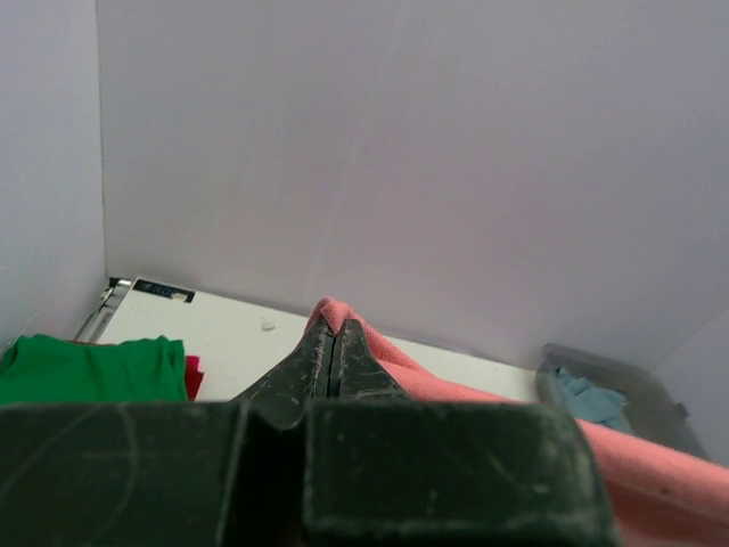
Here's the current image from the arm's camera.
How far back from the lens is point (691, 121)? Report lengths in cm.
66.7 cm

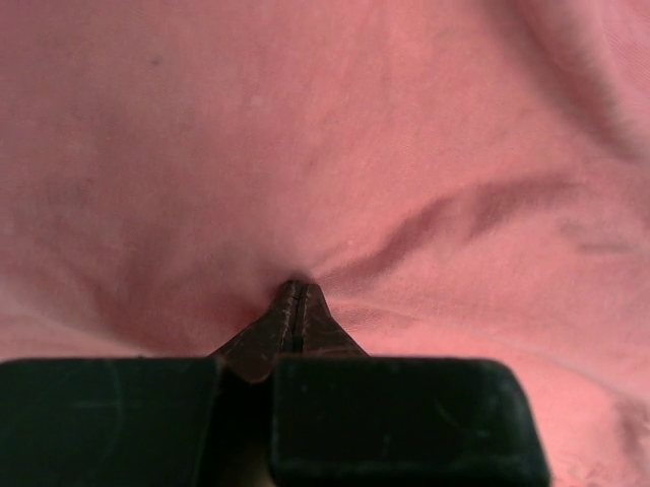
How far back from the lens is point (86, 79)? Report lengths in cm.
10.1 cm

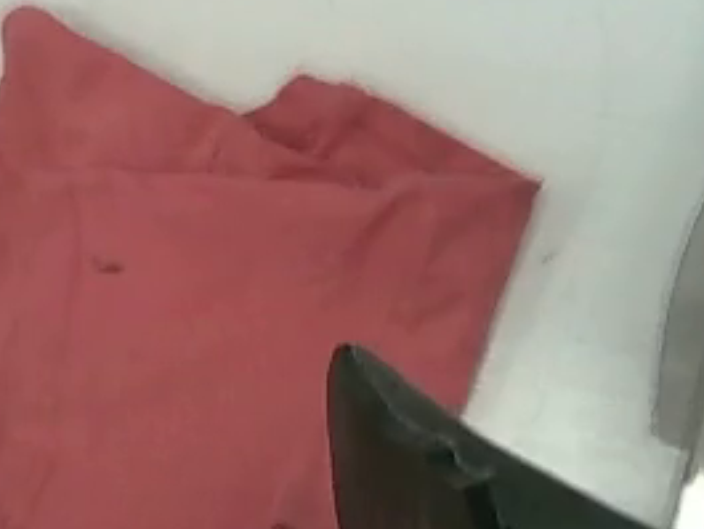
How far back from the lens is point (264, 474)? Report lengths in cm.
41.3 cm

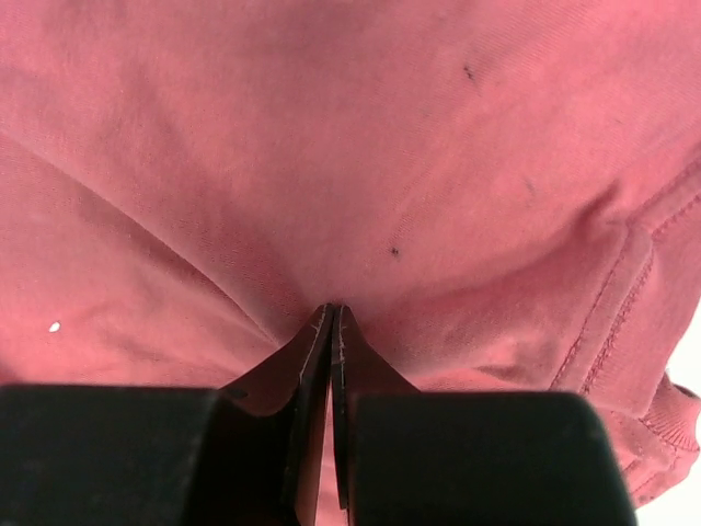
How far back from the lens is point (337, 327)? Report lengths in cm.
12.4 cm

